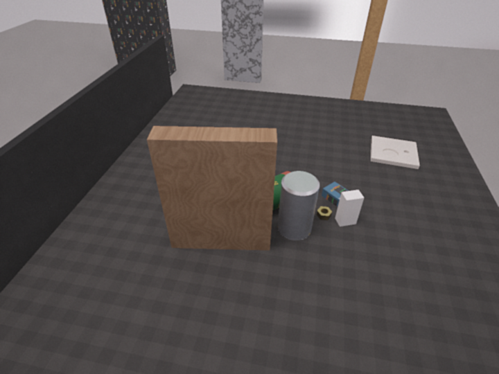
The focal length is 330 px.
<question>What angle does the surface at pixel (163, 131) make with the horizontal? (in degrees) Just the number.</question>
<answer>0</answer>
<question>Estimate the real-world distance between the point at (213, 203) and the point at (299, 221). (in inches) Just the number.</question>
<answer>6</answer>
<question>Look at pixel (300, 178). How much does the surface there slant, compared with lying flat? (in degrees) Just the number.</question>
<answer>0</answer>
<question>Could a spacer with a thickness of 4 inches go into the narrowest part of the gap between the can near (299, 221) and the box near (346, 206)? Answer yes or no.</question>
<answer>no</answer>
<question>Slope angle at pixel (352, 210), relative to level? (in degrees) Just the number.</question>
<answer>90</answer>
